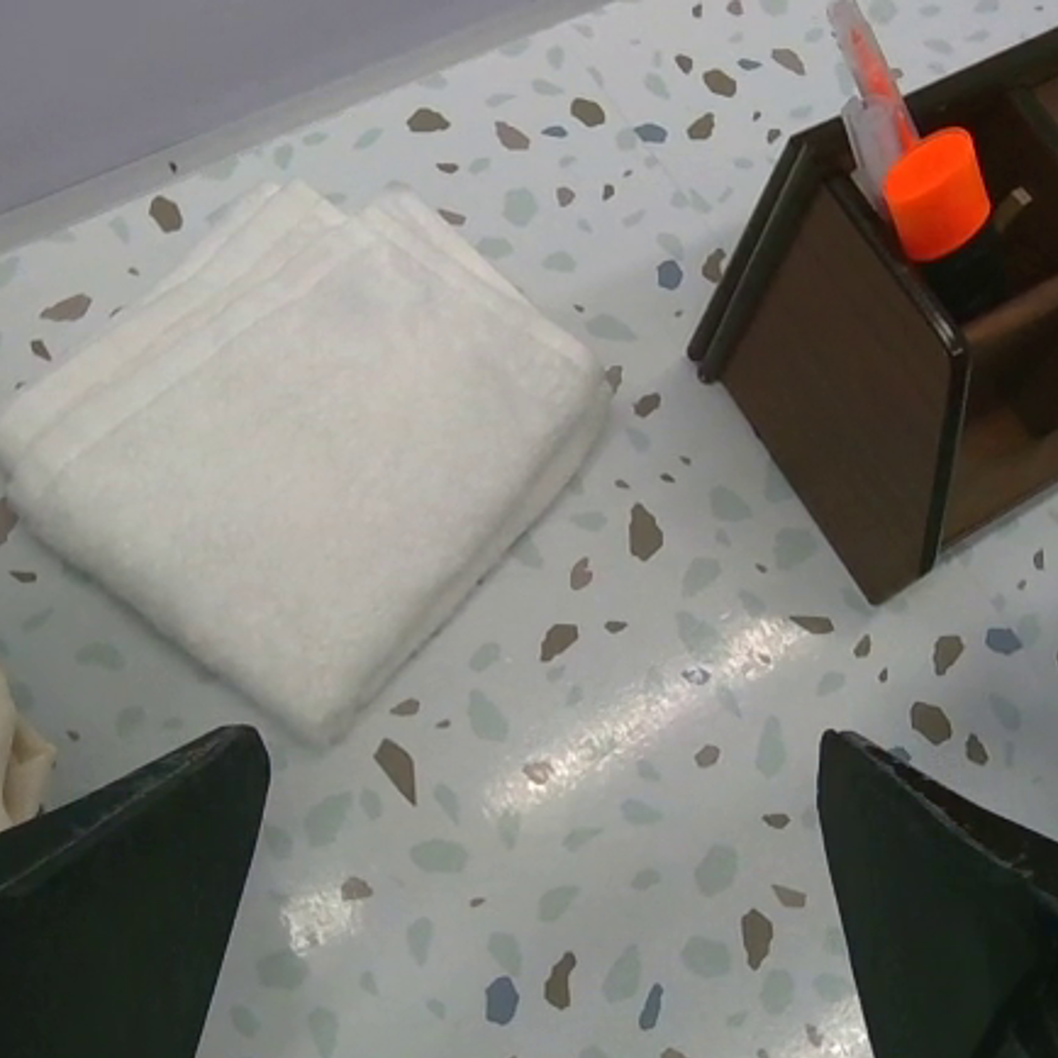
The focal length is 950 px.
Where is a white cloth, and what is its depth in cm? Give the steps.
Location: (318, 437)
Opposite edges: (142, 610), (464, 245)
Span in the image = √((464 − 142)² + (610 − 245)²) = 487 px
Real span ≈ 19.5 cm
Depth = focal length × real span / span in the image = 950 × 19.5 / 487 = 38.0 cm
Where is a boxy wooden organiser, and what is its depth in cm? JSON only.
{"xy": [912, 425], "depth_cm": 31.0}
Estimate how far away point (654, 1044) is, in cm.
33.7
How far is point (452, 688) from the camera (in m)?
0.369
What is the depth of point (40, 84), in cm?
39.5
